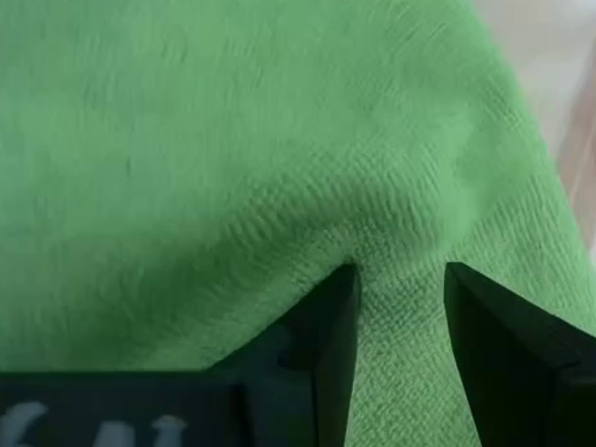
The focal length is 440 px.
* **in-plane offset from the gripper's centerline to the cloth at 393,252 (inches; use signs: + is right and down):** (0.0, -0.3)
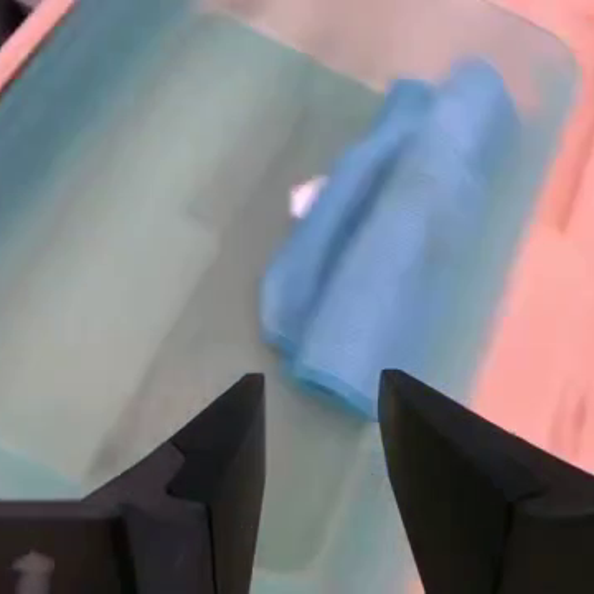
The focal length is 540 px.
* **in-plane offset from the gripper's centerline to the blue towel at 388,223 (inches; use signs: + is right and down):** (1.4, -0.5)
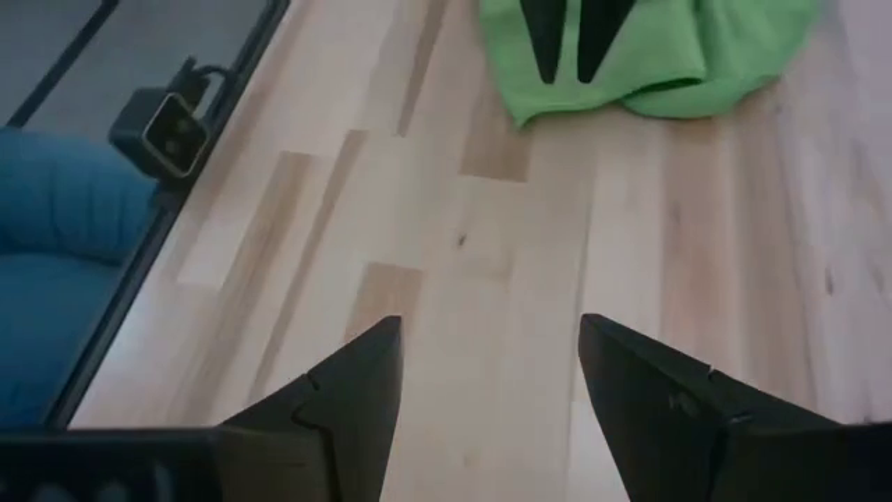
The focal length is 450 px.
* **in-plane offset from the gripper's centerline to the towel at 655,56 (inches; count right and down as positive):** (5.2, -2.9)
